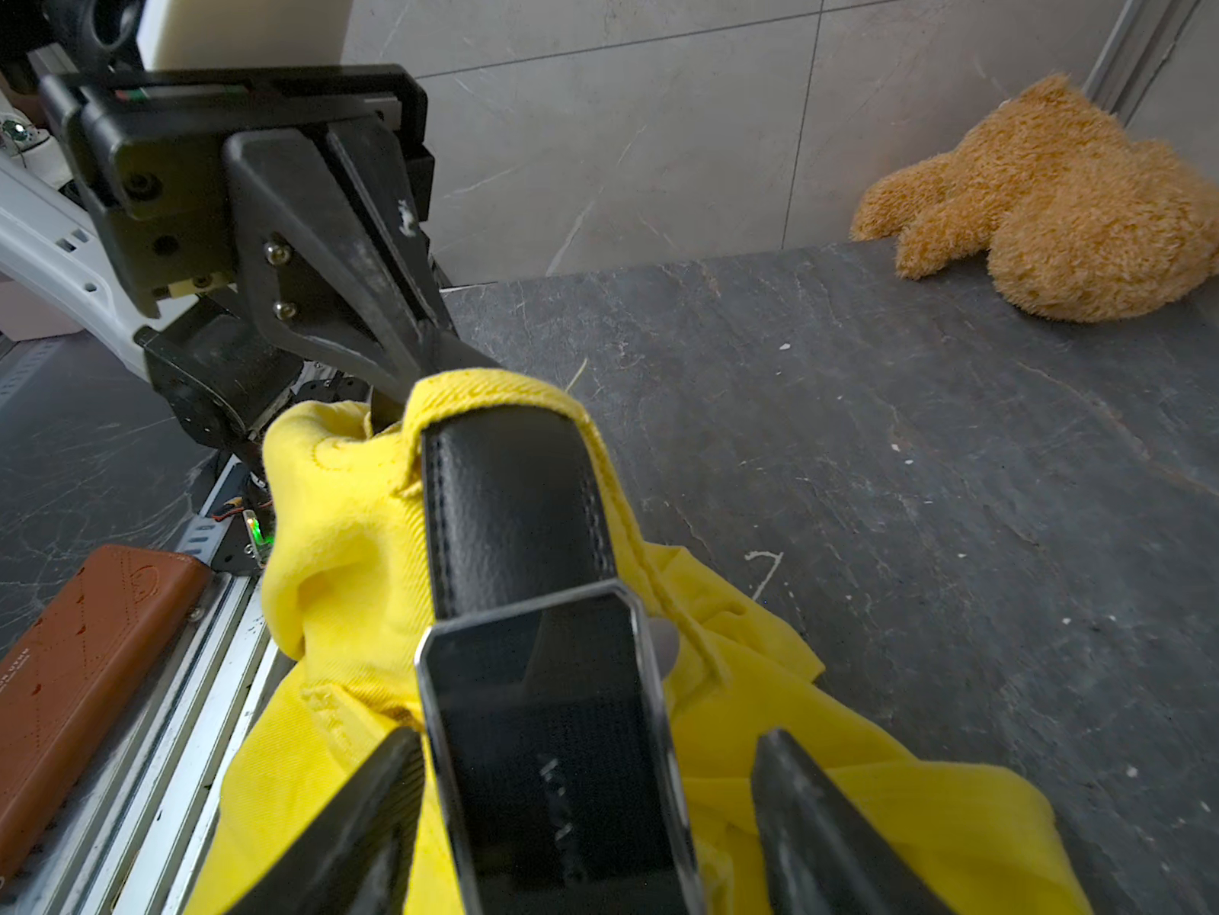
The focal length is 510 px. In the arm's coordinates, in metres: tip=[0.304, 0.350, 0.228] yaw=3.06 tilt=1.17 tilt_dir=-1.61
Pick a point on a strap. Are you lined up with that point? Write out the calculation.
Strap: pixel (477, 512)
Where the gripper would land if it went straight down: (599, 750)
Offset right in the picture ≈ -0.021 m
Offset up in the picture ≈ 0.032 m
Picture right, in the arm's axes = (cos(yaw), sin(yaw)) = (cos(3.06), sin(3.06)) = (-0.997, 0.082)
Picture up, in the arm's axes = (-sin(yaw), cos(yaw)) = (-0.082, -0.997)
Move = offset right × picture right + offset up × picture up = -0.021 × (-0.997, 0.082) + 0.032 × (-0.082, -0.997) = (0.018, -0.034) m
New position = tip + move = (0.304, 0.350) + (0.018, -0.034) = (0.322, 0.316) m
Length of the move = √(0.018² + (-0.034)²) = 0.038 m
Lined up (within 0.02 m)? 0.038 ≥ 0.02, so no
